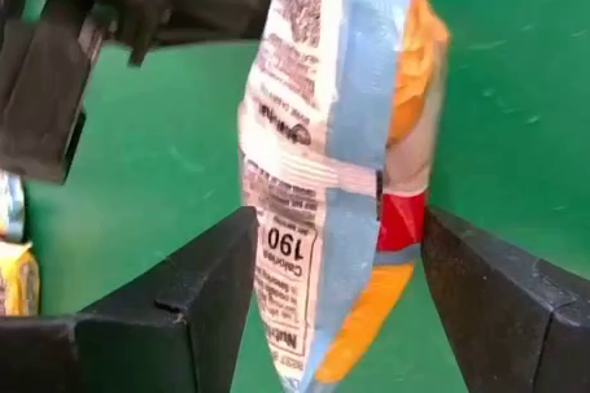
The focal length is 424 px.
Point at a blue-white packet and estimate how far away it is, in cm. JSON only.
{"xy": [310, 148], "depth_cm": 9.6}
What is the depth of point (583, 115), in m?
0.124
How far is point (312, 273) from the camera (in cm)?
10.1
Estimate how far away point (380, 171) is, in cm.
9.3
